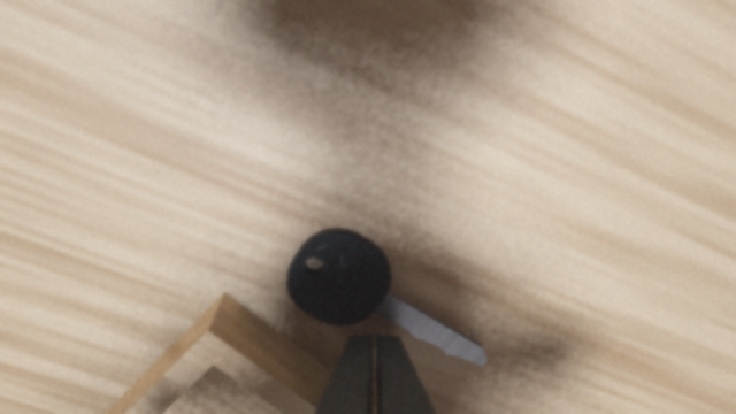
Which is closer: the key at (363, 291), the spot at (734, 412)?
The key at (363, 291).

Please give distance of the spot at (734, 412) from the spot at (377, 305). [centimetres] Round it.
Approx. 10 cm.

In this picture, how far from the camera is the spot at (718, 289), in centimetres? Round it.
Approx. 12 cm.

